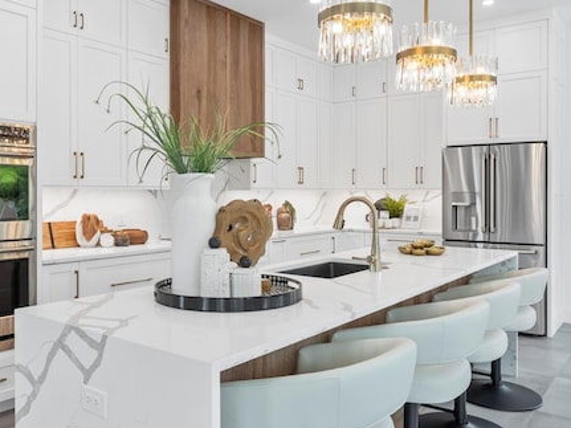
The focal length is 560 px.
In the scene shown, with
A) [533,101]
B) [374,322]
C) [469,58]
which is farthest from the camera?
[533,101]

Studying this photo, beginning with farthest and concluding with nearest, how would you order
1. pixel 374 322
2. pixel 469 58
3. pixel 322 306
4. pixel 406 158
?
pixel 406 158
pixel 469 58
pixel 374 322
pixel 322 306

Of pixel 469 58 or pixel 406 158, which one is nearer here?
pixel 469 58

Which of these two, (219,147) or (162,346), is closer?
(162,346)

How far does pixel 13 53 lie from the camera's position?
320 cm

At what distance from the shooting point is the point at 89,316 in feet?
6.03

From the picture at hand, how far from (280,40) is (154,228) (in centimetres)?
245

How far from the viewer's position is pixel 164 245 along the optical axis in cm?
440

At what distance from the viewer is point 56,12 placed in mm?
3722

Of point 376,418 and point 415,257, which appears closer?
point 376,418

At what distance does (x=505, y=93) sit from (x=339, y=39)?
3361mm

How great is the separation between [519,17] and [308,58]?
7.13 ft

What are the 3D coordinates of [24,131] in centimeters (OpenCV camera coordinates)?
(-156, -49, 325)

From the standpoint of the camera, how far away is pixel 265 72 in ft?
18.6

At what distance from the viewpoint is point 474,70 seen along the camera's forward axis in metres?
3.45

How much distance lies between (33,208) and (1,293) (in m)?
0.53

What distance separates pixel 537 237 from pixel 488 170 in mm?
737

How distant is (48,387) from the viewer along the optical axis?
5.86 feet

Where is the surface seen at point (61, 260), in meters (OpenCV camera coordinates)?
(-1.43, 0.30, 3.51)

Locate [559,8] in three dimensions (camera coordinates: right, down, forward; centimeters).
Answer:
(242, -182, 508)

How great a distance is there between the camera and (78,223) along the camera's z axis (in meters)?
4.17

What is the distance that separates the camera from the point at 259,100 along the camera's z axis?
5.42 meters

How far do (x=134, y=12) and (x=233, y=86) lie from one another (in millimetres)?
1151
